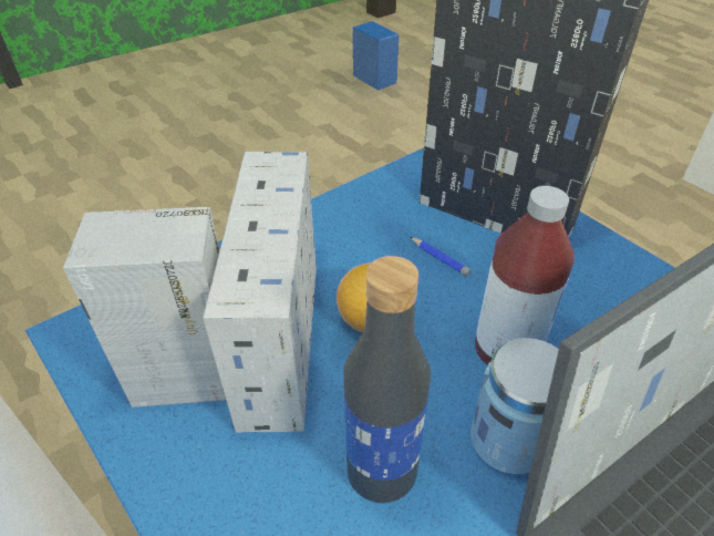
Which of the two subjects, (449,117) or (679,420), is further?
(449,117)

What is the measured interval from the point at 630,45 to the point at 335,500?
0.484m

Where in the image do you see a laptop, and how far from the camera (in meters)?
(691, 443), 0.495 meters

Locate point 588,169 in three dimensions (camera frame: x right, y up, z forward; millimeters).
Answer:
(248, 105, 624)

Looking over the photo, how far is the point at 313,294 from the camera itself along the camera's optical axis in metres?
0.641

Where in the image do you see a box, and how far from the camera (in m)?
(151,299), 0.452 m

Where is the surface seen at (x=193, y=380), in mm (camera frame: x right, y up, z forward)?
(-144, -99, 524)

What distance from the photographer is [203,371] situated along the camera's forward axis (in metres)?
0.516

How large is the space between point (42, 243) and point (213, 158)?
0.657 m

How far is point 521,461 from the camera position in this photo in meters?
0.469

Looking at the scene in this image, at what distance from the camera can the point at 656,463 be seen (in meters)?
0.483

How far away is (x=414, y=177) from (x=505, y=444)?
1.435 ft

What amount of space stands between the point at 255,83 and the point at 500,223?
2222mm

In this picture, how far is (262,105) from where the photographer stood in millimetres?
2552

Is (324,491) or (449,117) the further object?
(449,117)

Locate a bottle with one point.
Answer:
(386, 387)

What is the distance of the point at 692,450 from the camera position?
1.609 ft

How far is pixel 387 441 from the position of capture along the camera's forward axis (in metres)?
0.407

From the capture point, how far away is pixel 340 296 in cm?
57.9

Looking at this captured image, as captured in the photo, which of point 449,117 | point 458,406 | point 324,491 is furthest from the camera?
point 449,117
